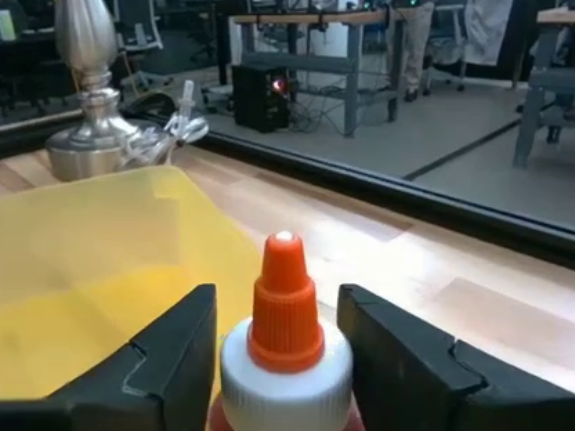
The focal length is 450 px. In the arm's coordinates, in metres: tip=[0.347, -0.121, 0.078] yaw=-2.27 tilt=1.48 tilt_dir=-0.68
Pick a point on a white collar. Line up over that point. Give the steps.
White collar: at (285, 391)
Where the gripper would land: below the image
Error right in the image: about -0.002 m
Error up in the image: about -0.028 m (as if seen from straight overhead; perspective puts the point's pixel above the landing spot)
Image right, in the arm's axes = (cos(yaw), sin(yaw)) = (cos(-2.27), sin(-2.27)) = (-0.644, -0.765)
Image up, in the arm's axes = (-sin(yaw), cos(yaw)) = (0.765, -0.644)
Move = error right * image right + error up * image up = -0.002 * (-0.644, -0.765) + (-0.028) * (0.765, -0.644) = (-0.020, 0.020) m
New position = tip + move = (0.347, -0.121) + (-0.020, 0.020) = (0.327, -0.101) m
Distance to move = sqrt((-0.020)^2 + 0.020^2) = 0.028 m
Lined up already (within 0.02 m)? 0.028 >= 0.02, so no
